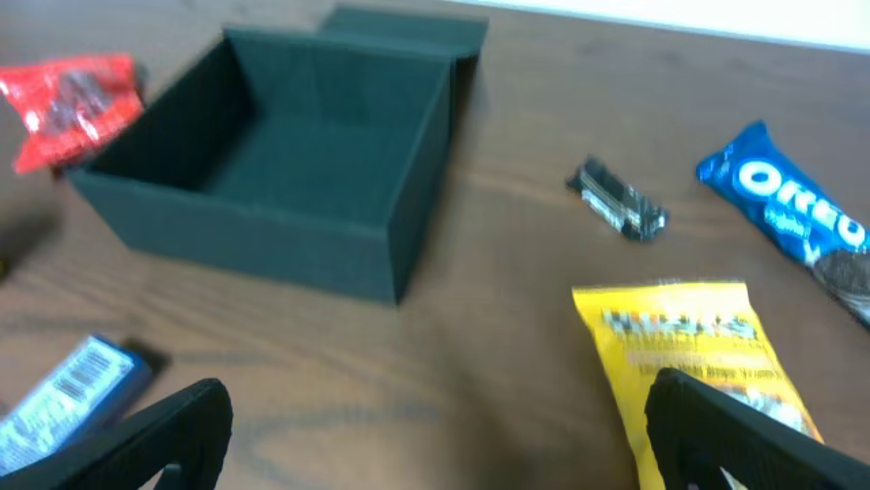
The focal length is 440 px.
To approach the yellow packet located at (684, 325) from its side facing toward the gripper, should you come in from the left or right, in the camera's view? Answer: left
If the photo were read like a map with north at the top, which of the blue Oreo packet located at (753, 176) or the yellow packet located at (684, 325) would be further south? Answer: the yellow packet
